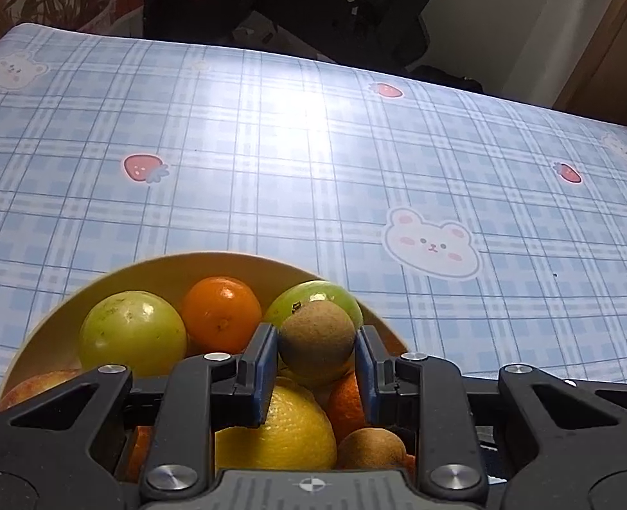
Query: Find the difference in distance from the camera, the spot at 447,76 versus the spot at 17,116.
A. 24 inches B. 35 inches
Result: B
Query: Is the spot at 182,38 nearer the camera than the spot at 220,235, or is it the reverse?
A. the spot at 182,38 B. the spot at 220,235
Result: B
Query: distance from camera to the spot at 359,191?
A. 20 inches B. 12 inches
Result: B
